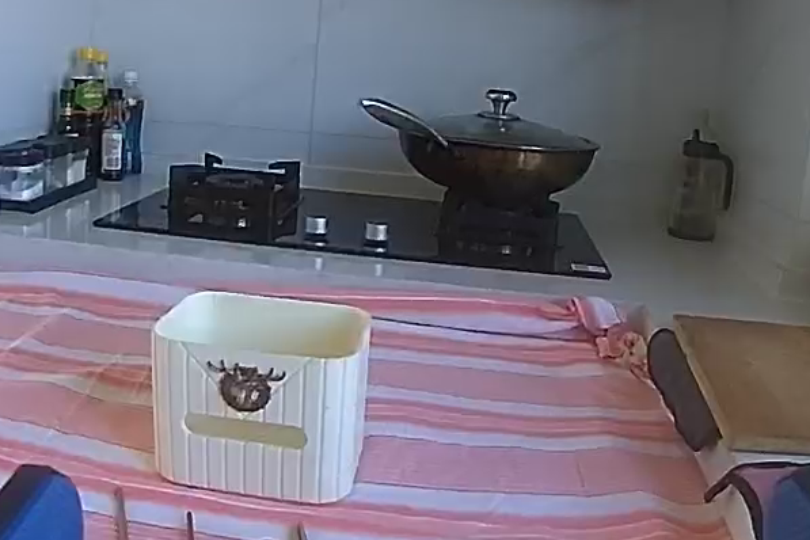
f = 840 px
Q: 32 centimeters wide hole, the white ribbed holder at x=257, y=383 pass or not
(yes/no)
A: Yes
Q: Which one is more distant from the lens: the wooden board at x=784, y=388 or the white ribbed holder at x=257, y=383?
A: The wooden board is more distant.
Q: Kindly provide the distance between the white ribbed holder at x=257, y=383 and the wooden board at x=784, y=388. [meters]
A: Around 0.470 meters, point to point.
